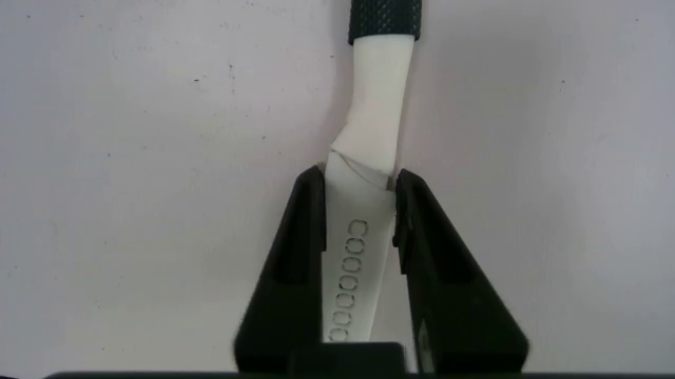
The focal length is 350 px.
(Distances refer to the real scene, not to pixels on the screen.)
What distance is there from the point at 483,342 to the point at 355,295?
70 mm

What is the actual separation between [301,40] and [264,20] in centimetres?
1.3

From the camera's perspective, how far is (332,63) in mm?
122

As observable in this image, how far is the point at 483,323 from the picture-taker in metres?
0.070

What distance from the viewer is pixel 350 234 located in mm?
123

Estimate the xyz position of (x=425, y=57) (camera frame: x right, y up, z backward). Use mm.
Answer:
(31, 46, -120)

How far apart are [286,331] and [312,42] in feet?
0.306

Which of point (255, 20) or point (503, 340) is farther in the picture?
point (255, 20)

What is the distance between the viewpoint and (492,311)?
71 millimetres

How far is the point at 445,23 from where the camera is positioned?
0.377 feet

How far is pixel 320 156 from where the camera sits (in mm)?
131

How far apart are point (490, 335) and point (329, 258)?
6.8 cm

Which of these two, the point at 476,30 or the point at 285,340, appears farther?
the point at 476,30

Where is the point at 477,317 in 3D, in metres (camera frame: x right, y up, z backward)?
(0.029, -0.026, -0.071)

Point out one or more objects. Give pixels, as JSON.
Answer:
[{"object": "white utensil", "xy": [378, 95]}]

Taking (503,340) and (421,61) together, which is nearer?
(503,340)

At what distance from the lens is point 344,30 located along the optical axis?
119 millimetres

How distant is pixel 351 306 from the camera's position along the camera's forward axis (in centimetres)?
13.5
